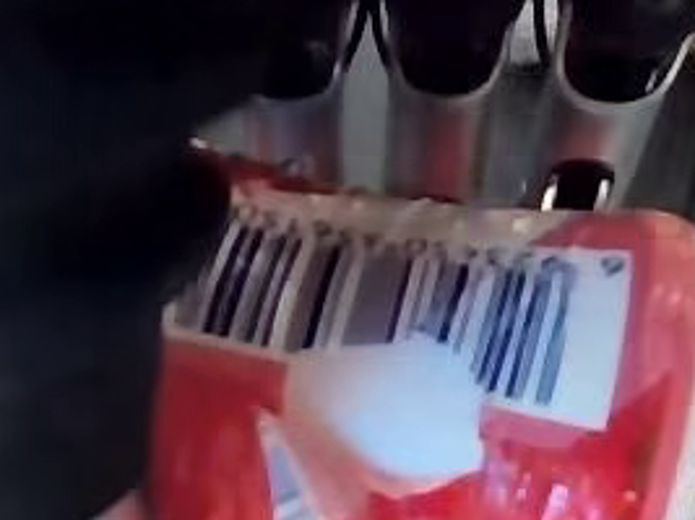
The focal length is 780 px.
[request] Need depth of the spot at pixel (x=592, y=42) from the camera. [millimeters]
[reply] About 114 millimeters
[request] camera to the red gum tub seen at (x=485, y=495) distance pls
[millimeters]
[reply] About 86 millimeters
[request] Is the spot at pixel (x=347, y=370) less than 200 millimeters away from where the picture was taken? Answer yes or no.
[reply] Yes
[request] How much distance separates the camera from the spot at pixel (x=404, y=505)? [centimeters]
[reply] About 8.7 centimeters
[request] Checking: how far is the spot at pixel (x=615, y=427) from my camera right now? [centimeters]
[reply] About 8.6 centimeters
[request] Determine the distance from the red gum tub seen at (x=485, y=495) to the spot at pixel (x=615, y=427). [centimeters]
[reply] About 1.6 centimeters
